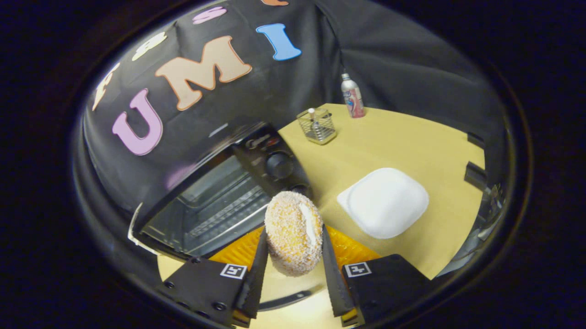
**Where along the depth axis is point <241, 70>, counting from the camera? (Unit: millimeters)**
461 mm

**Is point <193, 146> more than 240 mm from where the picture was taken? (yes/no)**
yes

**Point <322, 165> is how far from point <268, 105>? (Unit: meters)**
0.449 m

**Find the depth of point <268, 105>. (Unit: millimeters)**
609 mm

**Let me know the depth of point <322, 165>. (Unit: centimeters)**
36.0 cm

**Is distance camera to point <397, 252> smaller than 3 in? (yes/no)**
no

